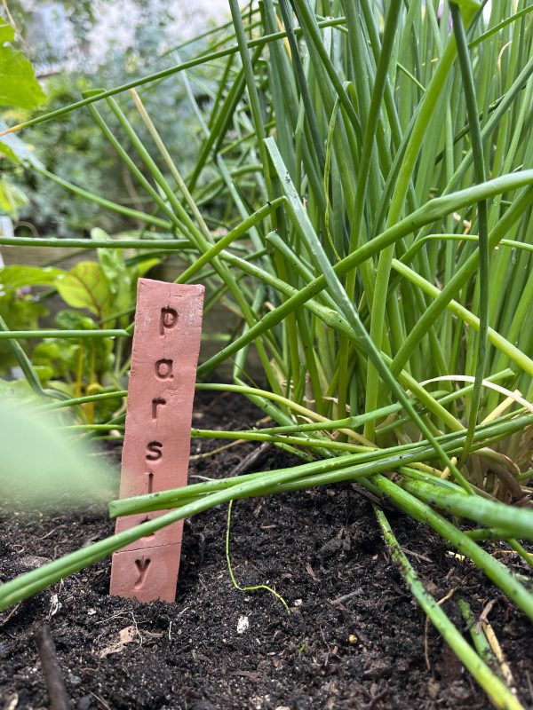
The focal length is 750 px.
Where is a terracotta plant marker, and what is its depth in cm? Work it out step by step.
Location: (158, 430)
Edge pixels: (142, 601), (171, 284)
Size in the image = √((171 − 142)² + (601 − 284)²) = 318 px
Real size ≈ 11.0 cm
Depth = focal length × real size ÷ size in the image = 750 × 11.0 ÷ 318 = 25.9 cm
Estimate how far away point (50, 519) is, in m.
0.305
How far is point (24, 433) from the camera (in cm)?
16.5
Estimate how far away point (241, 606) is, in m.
0.254
